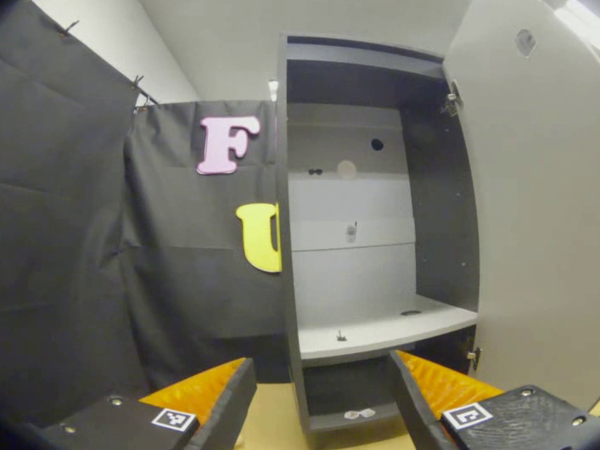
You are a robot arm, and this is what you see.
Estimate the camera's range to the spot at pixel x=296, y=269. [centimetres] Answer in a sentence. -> The estimated depth of the spot at pixel x=296, y=269 from the camera is 70.1 centimeters.
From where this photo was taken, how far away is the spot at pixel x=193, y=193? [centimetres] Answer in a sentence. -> The scene depth at the spot at pixel x=193, y=193 is 114.0 centimeters.
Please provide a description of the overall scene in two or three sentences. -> A tall, dark grey cabinet stands open, showing a light-coloured back panel and a shelf with a few small items. To its left, black sheeting covers the wall and bears large decorative letters in pink and yellow. Two gripper fingers with orange pads and black-and-white markers extend into the view from the bottom.
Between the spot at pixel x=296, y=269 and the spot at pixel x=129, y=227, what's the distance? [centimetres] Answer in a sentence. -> The straight-line distance between the spot at pixel x=296, y=269 and the spot at pixel x=129, y=227 is 84.2 centimeters.
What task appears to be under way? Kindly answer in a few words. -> Possibly opening or reaching into a cabinet.
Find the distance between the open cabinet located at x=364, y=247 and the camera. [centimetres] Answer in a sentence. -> In camera coordinates, the open cabinet located at x=364, y=247 has a depth of 73.6 centimeters.
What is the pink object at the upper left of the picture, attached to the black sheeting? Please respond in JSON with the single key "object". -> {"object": "decorative letter F"}
